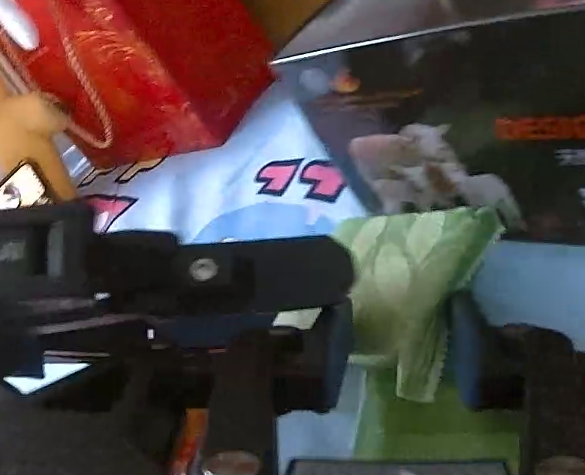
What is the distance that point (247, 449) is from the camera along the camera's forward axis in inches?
2.59

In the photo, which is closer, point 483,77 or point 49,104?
point 483,77

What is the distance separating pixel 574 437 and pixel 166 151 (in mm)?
397

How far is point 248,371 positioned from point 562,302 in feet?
0.352

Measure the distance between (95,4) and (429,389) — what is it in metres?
0.317

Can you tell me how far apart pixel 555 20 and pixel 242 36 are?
322 millimetres

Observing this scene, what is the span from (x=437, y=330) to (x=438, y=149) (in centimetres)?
6.1

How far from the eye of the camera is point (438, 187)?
18.0 centimetres

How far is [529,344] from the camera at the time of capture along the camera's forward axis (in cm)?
8.8

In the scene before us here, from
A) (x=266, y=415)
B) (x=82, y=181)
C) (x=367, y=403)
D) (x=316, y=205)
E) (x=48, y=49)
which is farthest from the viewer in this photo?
(x=82, y=181)

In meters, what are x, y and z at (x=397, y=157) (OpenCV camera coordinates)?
(0.035, -0.026, 0.182)

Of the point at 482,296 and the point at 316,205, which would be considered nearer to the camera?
the point at 482,296

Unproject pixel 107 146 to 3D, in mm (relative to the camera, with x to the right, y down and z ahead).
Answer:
(-158, -72, 450)

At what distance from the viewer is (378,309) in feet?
0.452

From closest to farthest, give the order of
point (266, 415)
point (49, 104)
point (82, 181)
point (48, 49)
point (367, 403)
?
point (266, 415), point (367, 403), point (48, 49), point (49, 104), point (82, 181)

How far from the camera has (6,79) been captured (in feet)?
1.456

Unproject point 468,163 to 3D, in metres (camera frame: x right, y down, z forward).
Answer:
(0.053, -0.022, 0.163)

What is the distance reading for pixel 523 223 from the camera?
167 mm

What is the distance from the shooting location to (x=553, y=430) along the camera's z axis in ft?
0.205

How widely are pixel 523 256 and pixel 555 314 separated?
2.7cm

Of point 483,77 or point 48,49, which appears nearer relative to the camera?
point 483,77

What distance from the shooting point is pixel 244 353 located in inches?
3.57

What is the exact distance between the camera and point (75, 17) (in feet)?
1.132
